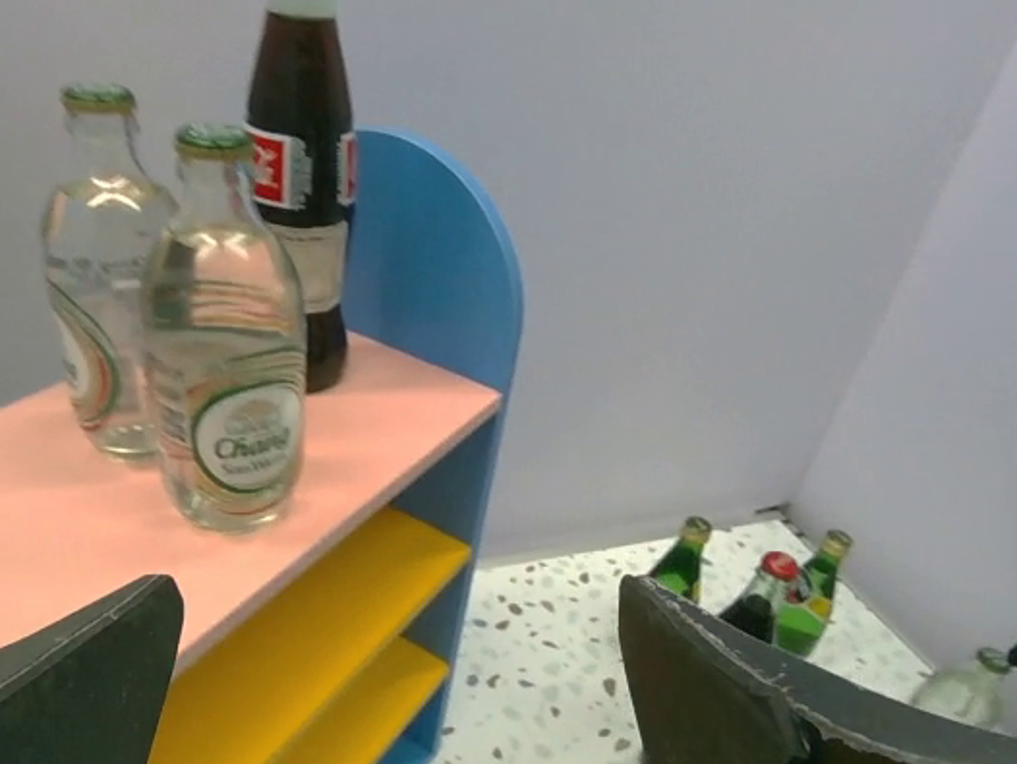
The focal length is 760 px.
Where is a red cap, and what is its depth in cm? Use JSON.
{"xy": [776, 563], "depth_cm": 56.4}
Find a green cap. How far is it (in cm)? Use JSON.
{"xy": [200, 140], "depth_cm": 25.8}
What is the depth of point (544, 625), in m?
0.869
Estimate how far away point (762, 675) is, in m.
0.091
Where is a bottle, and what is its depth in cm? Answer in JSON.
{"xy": [221, 298], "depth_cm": 27.6}
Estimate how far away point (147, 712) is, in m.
0.131
